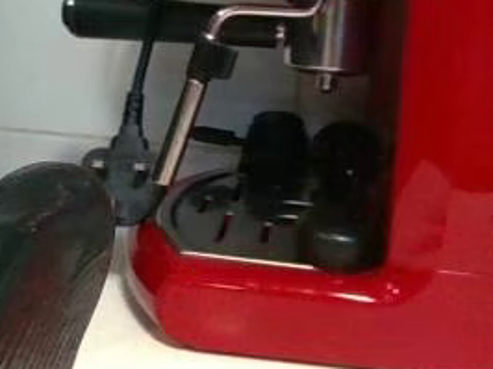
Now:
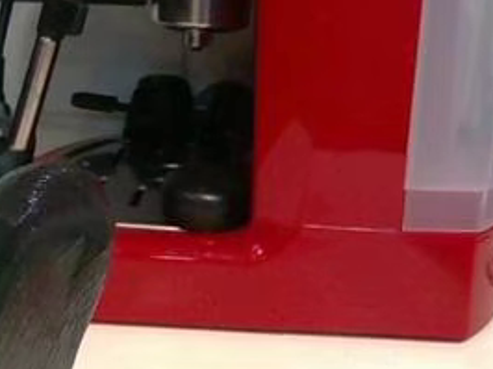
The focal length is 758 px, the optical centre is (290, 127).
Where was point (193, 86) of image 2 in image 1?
[307, 123]
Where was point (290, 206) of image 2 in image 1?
[425, 251]
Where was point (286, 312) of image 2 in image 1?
[417, 355]
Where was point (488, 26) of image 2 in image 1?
out of view
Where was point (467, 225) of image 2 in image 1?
out of view
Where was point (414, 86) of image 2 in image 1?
out of view
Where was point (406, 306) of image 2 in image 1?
out of view
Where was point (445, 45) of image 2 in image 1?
out of view
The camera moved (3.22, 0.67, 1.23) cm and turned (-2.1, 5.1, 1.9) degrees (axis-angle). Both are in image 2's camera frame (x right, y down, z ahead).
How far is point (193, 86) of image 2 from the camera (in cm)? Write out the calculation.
Same point in image 1: (307, 123)
Lens distortion: small
Corrected for the turn = (307, 123) rotated by (2.1, -5.1, -1.9) degrees = (239, 96)
Disparity in x = 239 - 193 = 46 px
Pixels from centre = 239 - 290 = -51 px
Depth = (focal length * move right - pixels from centre * move ahead) / disparity = (758 * 3.22 - (-51) * 1.23) / 46 = (2440.76 - (-62.73)) / 46 = 2503.49 / 46 = 54.4 cm
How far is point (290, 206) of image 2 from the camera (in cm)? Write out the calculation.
Same point in image 1: (425, 251)
Lens distortion: small
Corrected for the turn = (425, 251) rotated by (2.1, -5.1, -1.9) degrees = (359, 218)
Disparity in x = 359 - 290 = 69 px
Pixels from centre = 359 - 290 = 69 px
Depth = (focal length * move right - pixels from centre * move ahead) / disparity = (758 * 3.22 - 69 * 1.23) / 69 = (2440.76 - 84.87) / 69 = 2355.89 / 69 = 34.1 cm
